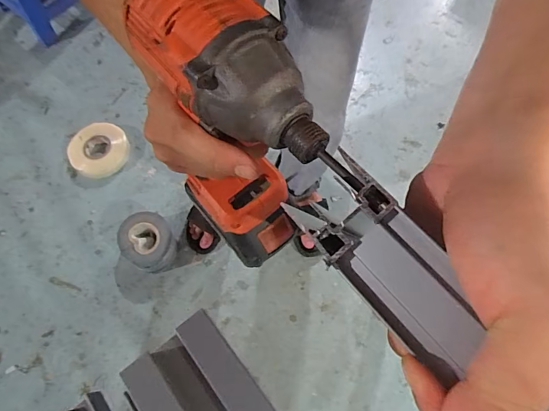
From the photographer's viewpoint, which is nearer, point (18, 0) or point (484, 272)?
point (484, 272)

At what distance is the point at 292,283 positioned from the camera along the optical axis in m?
1.063

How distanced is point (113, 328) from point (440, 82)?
129.8cm

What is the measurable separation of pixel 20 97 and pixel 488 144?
4.822 ft

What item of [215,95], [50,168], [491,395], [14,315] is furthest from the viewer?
[50,168]

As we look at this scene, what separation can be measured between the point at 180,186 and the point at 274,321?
1.514ft

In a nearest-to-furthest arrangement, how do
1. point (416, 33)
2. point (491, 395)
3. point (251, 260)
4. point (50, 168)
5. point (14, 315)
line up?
point (491, 395)
point (251, 260)
point (14, 315)
point (50, 168)
point (416, 33)

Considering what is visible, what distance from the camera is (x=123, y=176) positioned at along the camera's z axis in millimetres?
1142

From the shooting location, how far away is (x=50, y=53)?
1.283 metres

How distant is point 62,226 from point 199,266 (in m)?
0.427

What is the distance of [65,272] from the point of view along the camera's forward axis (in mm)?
1047

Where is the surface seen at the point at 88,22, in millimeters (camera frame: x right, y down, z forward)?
(-689, -678, 1343)

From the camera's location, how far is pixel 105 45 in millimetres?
1304

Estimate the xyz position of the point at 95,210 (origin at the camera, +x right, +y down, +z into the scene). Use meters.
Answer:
(-0.536, 0.014, 1.108)

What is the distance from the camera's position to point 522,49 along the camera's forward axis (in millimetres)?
196

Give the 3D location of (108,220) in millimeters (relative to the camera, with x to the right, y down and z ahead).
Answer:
(-488, 45, 1094)

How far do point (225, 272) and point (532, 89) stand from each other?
0.916 metres

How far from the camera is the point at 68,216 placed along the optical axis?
1094 millimetres

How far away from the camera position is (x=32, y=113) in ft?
3.971

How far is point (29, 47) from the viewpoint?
128.8 cm

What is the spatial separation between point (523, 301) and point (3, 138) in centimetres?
142.5

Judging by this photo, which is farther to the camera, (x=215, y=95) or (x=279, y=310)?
(x=279, y=310)

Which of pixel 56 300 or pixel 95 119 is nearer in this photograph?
pixel 56 300
